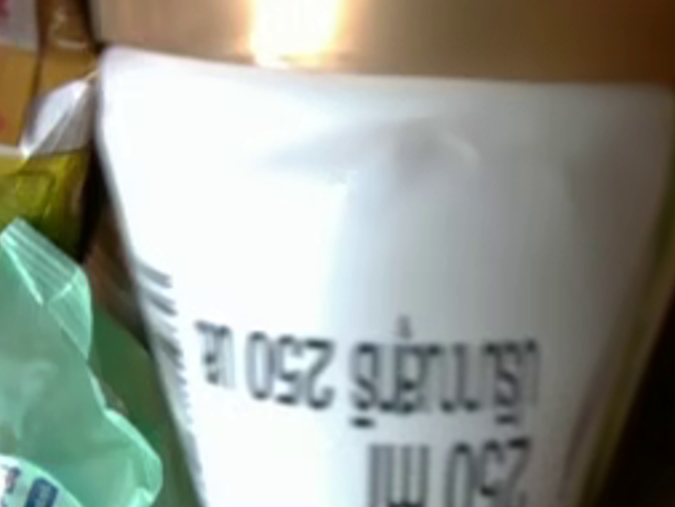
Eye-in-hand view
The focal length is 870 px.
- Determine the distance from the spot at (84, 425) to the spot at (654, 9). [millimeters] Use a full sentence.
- The segment joining the spot at (84, 425) and the spot at (654, 9) has a length of 127 millimeters.
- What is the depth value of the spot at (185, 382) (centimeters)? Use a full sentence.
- The spot at (185, 382) appears at a camera distance of 6.0 centimeters.
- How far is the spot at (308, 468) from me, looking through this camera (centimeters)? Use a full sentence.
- Relative to the camera, the spot at (308, 468) sits at a depth of 5.5 centimeters.
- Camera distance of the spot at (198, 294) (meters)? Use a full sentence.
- The spot at (198, 294) lies at roughly 0.057 meters from the camera.
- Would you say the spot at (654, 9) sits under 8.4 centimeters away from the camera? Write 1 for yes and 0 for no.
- 1
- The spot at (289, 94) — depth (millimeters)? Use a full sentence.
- The camera sees the spot at (289, 94) at a depth of 52 millimeters.
